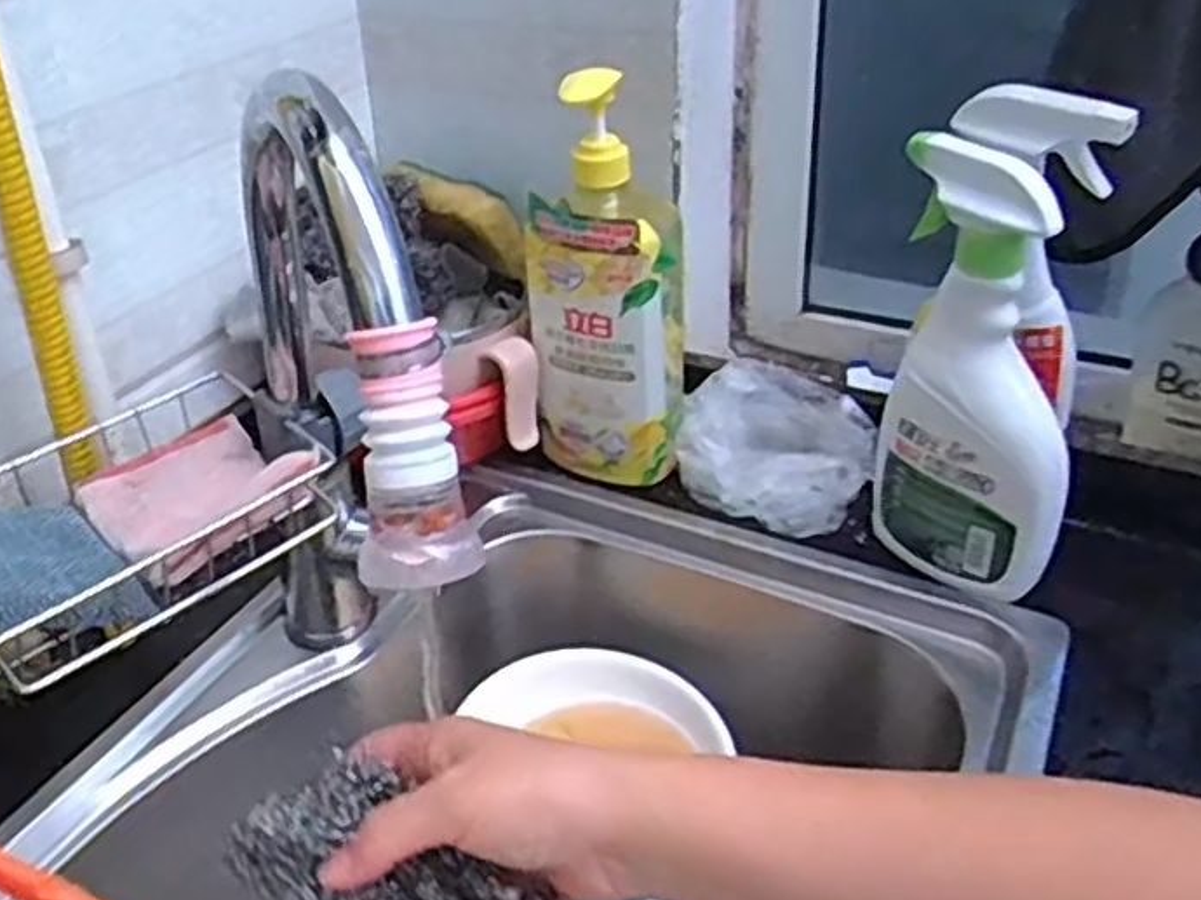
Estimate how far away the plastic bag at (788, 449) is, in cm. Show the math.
Edges: (683, 407), (867, 484)
Physical size: about 12.9 cm
Apparent size = sqrt((867 - 683)^2 + (484 - 407)^2) = 199 px
Focal length: about 1080 px
Depth = focal length * physical size / apparent size = 1080 * 12.9 / 199 = 70.0 cm
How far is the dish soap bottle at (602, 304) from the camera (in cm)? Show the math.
Edges: (604, 68), (602, 484)
Physical size: about 26.2 cm
Apparent size = sqrt((604 - 602)^2 + (484 - 68)^2) = 416 px
Depth = focal length * physical size / apparent size = 1080 * 26.2 / 416 = 68.0 cm
